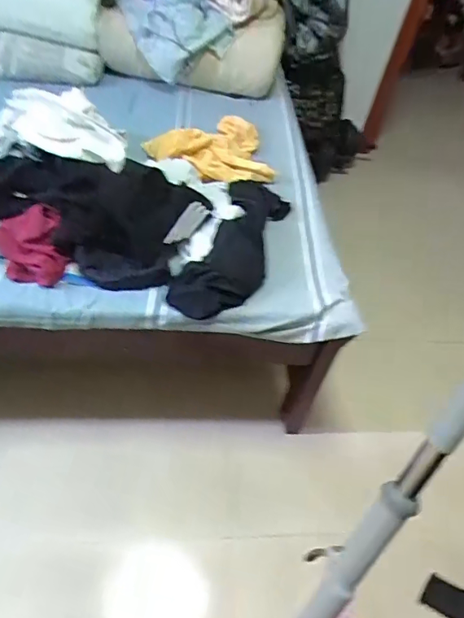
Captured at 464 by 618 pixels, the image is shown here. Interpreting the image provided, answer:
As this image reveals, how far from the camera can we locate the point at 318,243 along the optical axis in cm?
114.5

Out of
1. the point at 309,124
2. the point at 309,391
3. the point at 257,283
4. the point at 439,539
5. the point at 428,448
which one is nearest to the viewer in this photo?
the point at 428,448

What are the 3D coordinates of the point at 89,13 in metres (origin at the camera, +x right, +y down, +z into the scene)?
(-0.451, -0.939, 1.515)

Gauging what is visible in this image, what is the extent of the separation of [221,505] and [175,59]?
1.240 metres

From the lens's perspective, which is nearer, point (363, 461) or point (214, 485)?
point (214, 485)

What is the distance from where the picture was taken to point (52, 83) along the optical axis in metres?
1.402

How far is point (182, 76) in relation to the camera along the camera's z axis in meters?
1.478

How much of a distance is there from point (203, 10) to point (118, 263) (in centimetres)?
90.3

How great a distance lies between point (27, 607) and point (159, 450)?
15.89 inches

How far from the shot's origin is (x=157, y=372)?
3.591 ft

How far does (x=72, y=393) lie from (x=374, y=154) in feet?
5.735

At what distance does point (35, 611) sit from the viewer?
988mm

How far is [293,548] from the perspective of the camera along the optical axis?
109.8 cm

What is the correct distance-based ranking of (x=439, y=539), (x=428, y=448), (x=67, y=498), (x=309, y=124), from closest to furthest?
(x=428, y=448), (x=67, y=498), (x=439, y=539), (x=309, y=124)

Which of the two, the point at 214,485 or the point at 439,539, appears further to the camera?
the point at 439,539

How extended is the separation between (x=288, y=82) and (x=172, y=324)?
115.6 cm

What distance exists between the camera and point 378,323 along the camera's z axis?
182.0cm

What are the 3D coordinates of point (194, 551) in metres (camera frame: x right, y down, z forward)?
(-0.084, 0.553, 1.086)

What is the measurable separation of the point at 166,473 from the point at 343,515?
431 millimetres

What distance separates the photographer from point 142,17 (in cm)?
142.7

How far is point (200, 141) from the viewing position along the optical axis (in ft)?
3.923

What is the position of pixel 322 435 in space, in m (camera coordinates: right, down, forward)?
(0.245, 0.342, 1.290)
